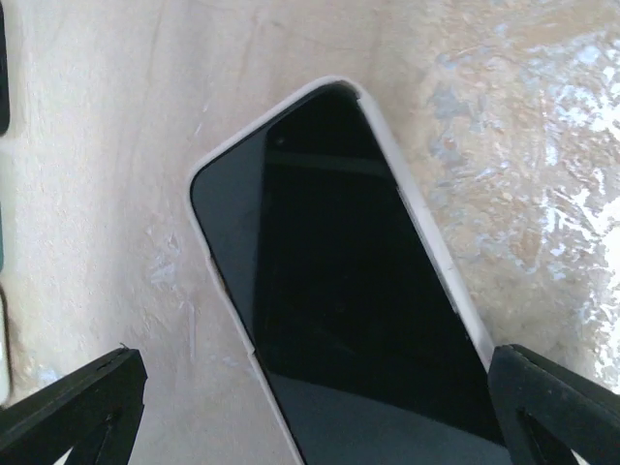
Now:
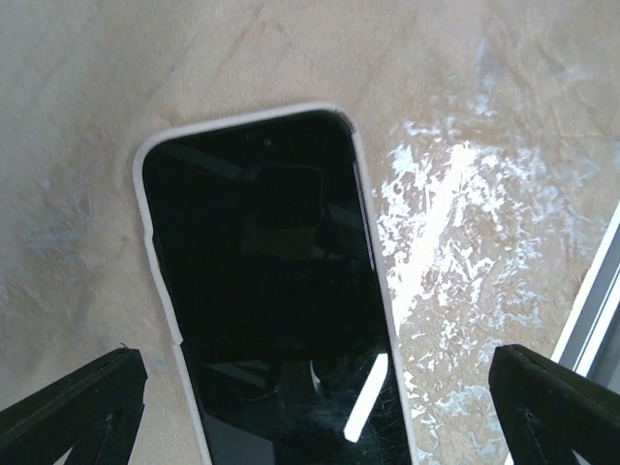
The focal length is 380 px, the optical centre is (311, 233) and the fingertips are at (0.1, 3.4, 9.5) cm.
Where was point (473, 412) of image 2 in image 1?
out of view
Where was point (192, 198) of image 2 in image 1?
[233, 214]
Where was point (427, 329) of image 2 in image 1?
[544, 316]
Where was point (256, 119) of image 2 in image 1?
[264, 121]
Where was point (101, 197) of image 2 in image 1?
[183, 232]
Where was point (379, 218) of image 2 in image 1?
[434, 185]
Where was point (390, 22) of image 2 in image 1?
out of view
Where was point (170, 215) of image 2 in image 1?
[221, 235]
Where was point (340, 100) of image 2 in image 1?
[352, 67]
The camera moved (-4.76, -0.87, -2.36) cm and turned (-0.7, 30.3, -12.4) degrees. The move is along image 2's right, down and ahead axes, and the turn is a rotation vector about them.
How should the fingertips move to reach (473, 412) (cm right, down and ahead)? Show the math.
In image 1: out of view, so can't triangulate
Depth ≈ 15.1 cm
Right of the camera = (x - centre x) * depth / focal length = (473 - 311) * 15.1 / 380 = 6.4 cm
Down from the camera = (y - centre y) * depth / focal length = (412 - 233) * 15.1 / 380 = 7.1 cm
From the fingertips = (right, down, depth) - fingertips = (6.4, 7.1, 15.1) - (0.1, 3.4, 9.5) = (6.3, 3.7, 5.6) cm
Would the fingertips close on that exact spot? no
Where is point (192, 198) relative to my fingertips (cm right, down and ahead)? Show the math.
In image 1: (233, 214)
Lens distortion: small
Without the rotation = (233, 214) rotated by (0.7, -30.3, 12.4) degrees = (-18, 155)
Disparity in x = -18 - 192 = -210 px
Pixels from centre = -18 - 311 = -329 px
Depth = (focal length * move right - pixels from centre * move ahead) / disparity = (380 * (-4.76) - (-329) * (-2.36)) / (-210) = (-1808.8 - 776.44) / (-210) = -2585.24 / (-210) = 12.3 cm
Right of the camera = (x - centre x) * depth / focal length = (192 - 311) * 12.3 / 380 = -3.9 cm
Down from the camera = (y - centre y) * depth / focal length = (198 - 233) * 12.3 / 380 = -1.1 cm
From the fingertips = (right, down, depth) - fingertips = (-3.9, -1.1, 12.3) - (0.1, 3.4, 9.5) = (-4.0, -4.5, 2.8) cm
Would the fingertips close on that exact spot? no
